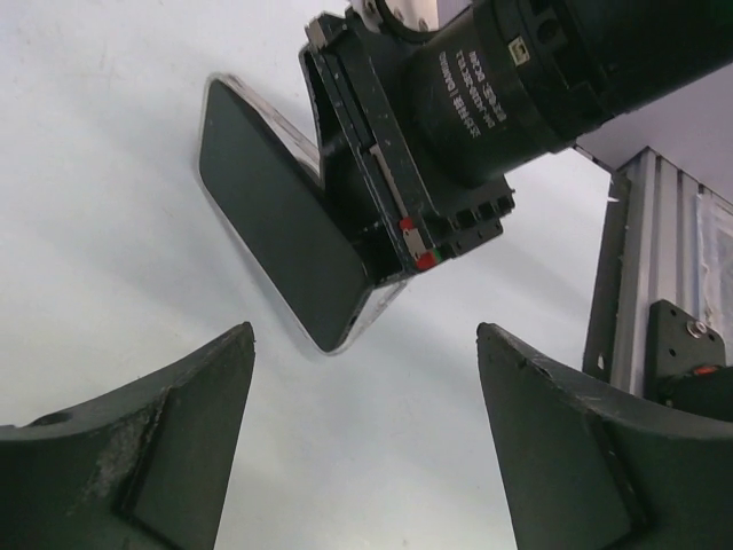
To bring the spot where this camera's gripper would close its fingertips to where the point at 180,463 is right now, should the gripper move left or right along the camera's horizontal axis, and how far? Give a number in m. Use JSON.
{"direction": "left", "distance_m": 0.037}

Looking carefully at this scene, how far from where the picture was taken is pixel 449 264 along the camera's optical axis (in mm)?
320

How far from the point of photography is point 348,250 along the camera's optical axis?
0.19 metres

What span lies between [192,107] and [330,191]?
6.37 inches

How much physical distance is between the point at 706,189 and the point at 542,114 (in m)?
0.49

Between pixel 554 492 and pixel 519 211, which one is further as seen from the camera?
pixel 519 211

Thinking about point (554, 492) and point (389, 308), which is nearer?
point (554, 492)

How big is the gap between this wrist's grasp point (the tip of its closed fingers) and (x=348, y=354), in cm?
11.5

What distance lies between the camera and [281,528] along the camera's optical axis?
20.9 centimetres

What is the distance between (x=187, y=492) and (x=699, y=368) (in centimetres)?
38.7

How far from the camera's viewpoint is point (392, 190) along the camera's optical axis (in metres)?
0.17

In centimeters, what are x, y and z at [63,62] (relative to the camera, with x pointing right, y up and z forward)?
(-19.4, 13.7, 28.0)

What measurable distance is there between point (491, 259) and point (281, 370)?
0.18 m

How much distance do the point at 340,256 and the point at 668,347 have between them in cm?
29.4

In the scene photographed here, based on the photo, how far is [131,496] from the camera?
7.2 centimetres

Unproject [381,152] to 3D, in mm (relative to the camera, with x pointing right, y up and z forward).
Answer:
(4, 45, 160)

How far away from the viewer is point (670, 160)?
0.49 m

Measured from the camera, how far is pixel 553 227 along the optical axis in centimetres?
38.0

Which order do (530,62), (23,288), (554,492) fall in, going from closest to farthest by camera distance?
(554,492)
(530,62)
(23,288)

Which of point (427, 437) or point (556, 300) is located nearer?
point (427, 437)

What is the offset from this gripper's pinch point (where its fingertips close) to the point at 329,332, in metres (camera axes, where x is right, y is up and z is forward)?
(-0.018, -0.009, 0.070)

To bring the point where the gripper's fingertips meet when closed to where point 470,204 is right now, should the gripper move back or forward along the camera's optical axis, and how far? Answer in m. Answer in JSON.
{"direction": "forward", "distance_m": 0.025}

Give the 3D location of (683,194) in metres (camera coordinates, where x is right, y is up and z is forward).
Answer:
(0.336, 0.091, 0.476)

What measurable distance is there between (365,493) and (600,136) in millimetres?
467

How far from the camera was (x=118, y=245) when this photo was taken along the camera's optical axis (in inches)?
9.47

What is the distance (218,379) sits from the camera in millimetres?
113

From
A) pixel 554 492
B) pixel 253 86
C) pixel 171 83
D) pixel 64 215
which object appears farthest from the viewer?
pixel 253 86
